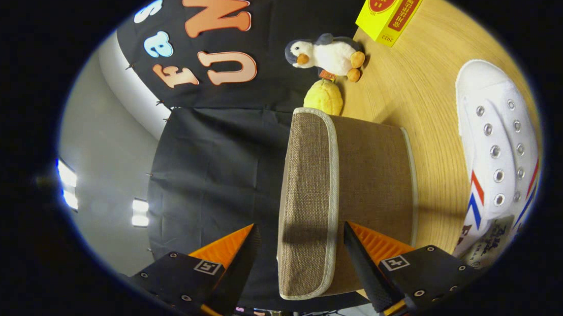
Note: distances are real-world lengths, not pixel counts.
Operator: Work out how far the spot at <312, 91> is from the spot at <226, 180>.
Robot: Around 83.8cm.
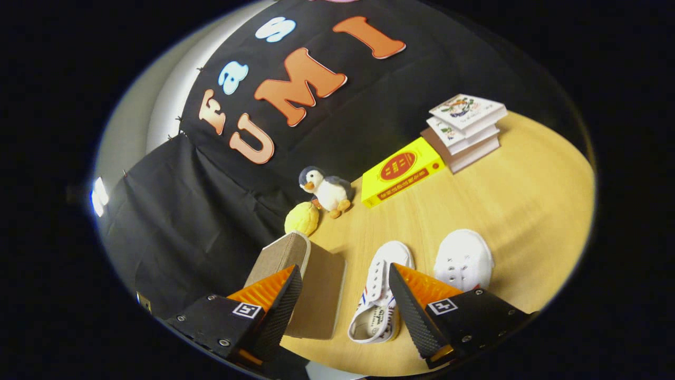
Operator: Work out how far the spot at <425, 177> is from the spot at <318, 70>.
Robot: Around 62.9cm.
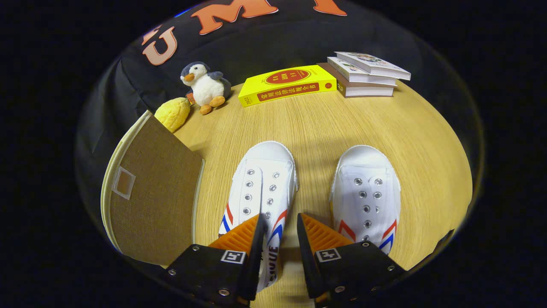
Operator: Work out how far the spot at <373, 98> is from the spot at <236, 167>.
Robot: Around 38.3cm.
